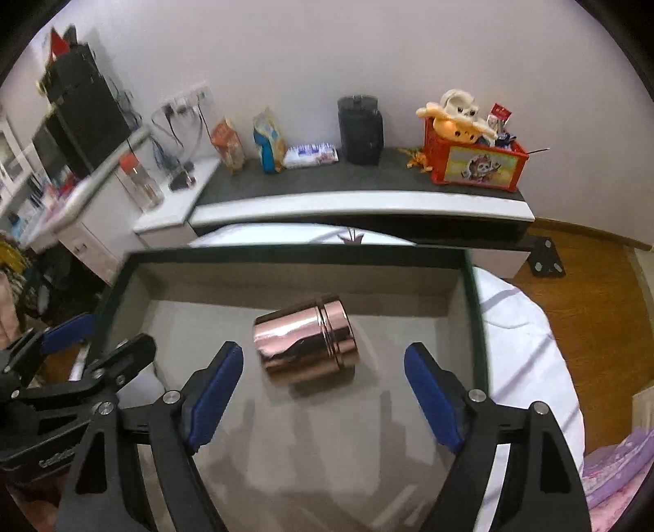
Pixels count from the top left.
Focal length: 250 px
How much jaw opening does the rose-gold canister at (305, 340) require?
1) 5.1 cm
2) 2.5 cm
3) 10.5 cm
1)
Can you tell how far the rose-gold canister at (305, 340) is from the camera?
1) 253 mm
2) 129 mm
2)
